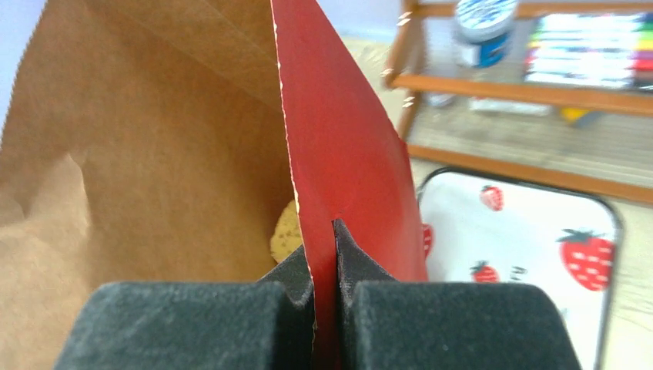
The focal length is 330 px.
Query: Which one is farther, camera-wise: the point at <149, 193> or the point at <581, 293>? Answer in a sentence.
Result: Seen from the camera, of the point at <149, 193> and the point at <581, 293> the further one is the point at <581, 293>.
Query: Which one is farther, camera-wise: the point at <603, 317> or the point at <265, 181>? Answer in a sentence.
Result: Looking at the point at <603, 317> and the point at <265, 181>, the one further back is the point at <603, 317>.
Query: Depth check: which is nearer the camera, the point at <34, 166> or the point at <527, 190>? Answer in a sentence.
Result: Looking at the point at <34, 166> and the point at <527, 190>, the camera sits closer to the point at <34, 166>.
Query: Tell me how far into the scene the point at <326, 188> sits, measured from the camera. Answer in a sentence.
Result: The depth of the point at <326, 188> is 131 millimetres.
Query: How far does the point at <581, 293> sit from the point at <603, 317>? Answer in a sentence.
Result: The straight-line distance between the point at <603, 317> and the point at <581, 293> is 34 millimetres.
